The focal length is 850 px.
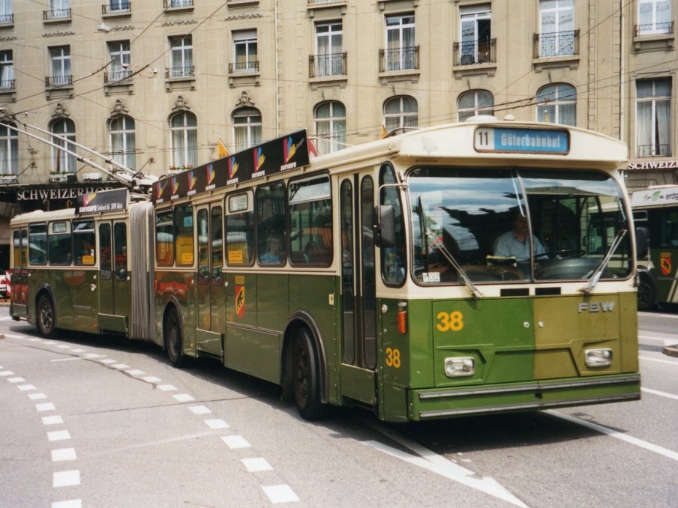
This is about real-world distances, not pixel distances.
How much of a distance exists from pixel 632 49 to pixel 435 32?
7.14 meters

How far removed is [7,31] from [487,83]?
22460 mm

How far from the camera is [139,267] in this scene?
15100mm

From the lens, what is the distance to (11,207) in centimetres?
3999

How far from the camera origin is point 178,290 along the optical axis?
13.1m

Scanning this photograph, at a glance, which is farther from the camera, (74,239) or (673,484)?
(74,239)

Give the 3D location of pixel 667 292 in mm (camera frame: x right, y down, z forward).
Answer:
(8407, 987, 21663)

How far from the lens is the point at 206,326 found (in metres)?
11.9

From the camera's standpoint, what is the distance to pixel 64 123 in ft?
126

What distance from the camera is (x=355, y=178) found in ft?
25.3

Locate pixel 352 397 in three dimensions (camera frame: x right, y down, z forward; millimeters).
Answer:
(121, 1322, 7793)

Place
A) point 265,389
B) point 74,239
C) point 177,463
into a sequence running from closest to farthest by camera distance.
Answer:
point 177,463 → point 265,389 → point 74,239

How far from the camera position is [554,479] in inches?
243

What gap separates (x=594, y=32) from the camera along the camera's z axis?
30431mm

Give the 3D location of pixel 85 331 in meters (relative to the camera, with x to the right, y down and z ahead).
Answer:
(-5.16, 1.58, 17.25)

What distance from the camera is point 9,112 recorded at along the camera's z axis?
1501 inches

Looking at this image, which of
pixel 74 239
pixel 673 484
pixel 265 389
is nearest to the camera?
pixel 673 484

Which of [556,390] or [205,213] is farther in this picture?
[205,213]

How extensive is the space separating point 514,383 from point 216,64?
99.2 ft

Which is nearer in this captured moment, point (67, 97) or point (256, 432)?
point (256, 432)

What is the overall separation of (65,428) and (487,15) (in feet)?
87.4

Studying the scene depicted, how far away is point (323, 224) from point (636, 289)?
297 centimetres

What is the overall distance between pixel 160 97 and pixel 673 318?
2389 cm
